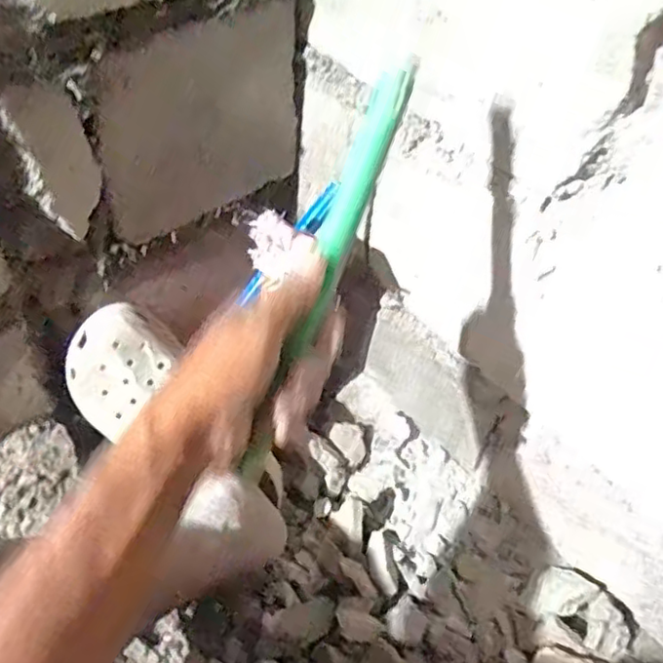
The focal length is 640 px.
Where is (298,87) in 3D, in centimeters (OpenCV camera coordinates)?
(-3.2, -23.8, 62.0)

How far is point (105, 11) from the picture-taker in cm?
44.9

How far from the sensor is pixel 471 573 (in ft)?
2.261

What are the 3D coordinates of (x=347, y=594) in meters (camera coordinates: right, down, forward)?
(0.016, 0.267, 0.646)

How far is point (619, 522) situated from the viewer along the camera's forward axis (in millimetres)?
587

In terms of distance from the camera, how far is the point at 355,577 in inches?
25.83

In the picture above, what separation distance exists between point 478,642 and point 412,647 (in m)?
0.073

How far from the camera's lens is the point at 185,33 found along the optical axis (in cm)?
50.5

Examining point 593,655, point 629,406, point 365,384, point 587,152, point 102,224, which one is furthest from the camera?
point 365,384

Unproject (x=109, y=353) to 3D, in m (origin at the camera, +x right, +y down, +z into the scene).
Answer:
(-0.213, 0.021, 0.610)

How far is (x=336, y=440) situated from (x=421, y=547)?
0.514 ft

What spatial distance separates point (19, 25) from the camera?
415mm

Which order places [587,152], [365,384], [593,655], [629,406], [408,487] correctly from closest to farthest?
[587,152], [629,406], [593,655], [408,487], [365,384]

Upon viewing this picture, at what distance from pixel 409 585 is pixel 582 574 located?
18.5cm

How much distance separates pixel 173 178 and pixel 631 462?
0.482 meters

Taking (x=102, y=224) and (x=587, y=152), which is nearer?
(x=587, y=152)

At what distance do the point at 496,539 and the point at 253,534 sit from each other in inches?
10.58

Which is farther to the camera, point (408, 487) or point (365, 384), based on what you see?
point (365, 384)

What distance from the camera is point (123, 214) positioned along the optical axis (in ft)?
1.888

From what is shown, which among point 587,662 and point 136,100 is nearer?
point 136,100

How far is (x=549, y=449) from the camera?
61.6 centimetres

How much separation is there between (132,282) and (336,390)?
12.04 inches

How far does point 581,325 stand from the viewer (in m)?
0.513
